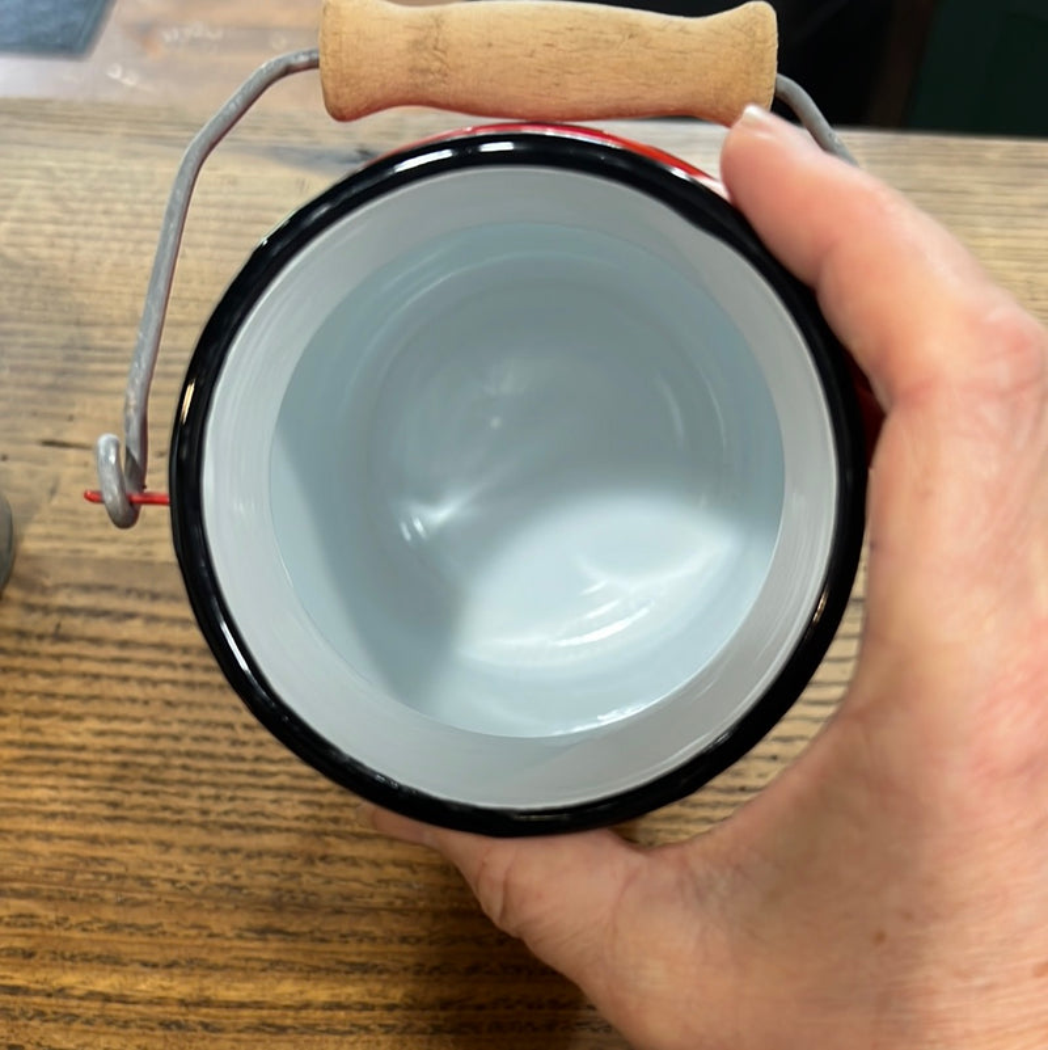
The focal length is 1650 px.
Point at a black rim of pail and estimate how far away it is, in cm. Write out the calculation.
Position in the image: (343, 206)
Endpoints: (501, 830), (522, 127)
Apparent span = sqrt((522 - 501)**2 + (830 - 127)**2) = 703 px
Actual span ~ 9.4 cm
Depth = focal length * actual span / apparent span = 1650 * 9.4 / 703 = 22.1 cm
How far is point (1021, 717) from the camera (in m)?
0.221
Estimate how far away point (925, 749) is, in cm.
22.2
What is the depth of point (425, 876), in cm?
28.0
